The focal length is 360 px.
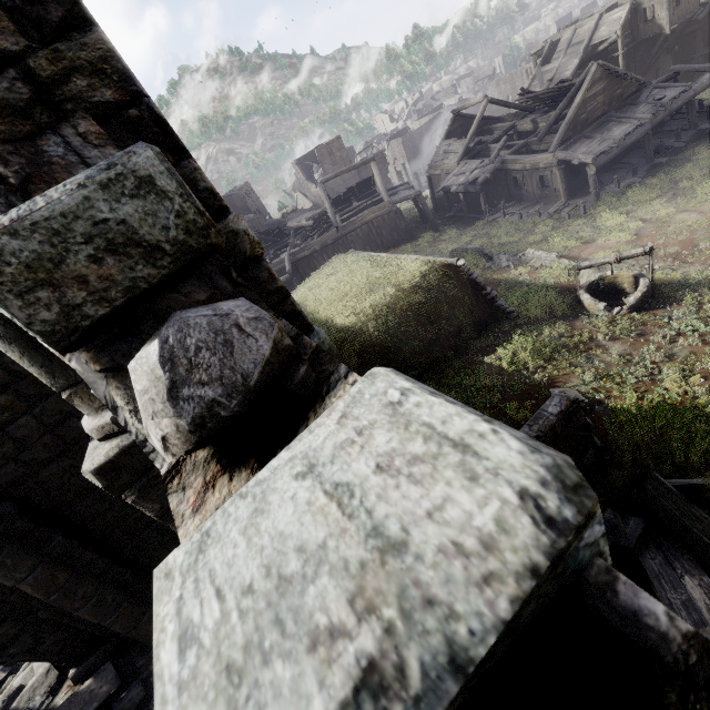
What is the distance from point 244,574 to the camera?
744 millimetres

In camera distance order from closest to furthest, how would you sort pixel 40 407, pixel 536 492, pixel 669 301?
pixel 536 492
pixel 40 407
pixel 669 301

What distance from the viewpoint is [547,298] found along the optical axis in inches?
526

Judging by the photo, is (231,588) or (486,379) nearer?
(231,588)

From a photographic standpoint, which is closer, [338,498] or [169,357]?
[338,498]

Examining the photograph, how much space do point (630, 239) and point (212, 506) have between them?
20981 millimetres

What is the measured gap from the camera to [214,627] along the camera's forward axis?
687 mm

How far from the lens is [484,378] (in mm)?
11156

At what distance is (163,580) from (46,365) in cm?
210

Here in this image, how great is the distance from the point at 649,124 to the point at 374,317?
22545mm

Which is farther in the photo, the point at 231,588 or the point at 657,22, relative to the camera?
the point at 657,22

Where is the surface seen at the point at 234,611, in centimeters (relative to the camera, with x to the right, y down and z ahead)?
(-23, 50, 69)

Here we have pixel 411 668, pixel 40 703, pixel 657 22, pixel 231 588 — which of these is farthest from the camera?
pixel 657 22

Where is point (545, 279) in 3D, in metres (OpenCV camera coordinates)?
(8.43, -3.37, 15.73)

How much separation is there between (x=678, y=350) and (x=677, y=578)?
275 inches

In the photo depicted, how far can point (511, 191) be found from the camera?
26.5 metres

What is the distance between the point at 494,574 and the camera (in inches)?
21.3

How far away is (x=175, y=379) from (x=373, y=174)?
3487cm

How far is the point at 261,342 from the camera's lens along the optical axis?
1197 millimetres

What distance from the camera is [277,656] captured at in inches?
23.2

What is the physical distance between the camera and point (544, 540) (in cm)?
55

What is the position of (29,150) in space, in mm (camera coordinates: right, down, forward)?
(-1570, -987, 1712)

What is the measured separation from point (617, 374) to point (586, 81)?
2147 cm
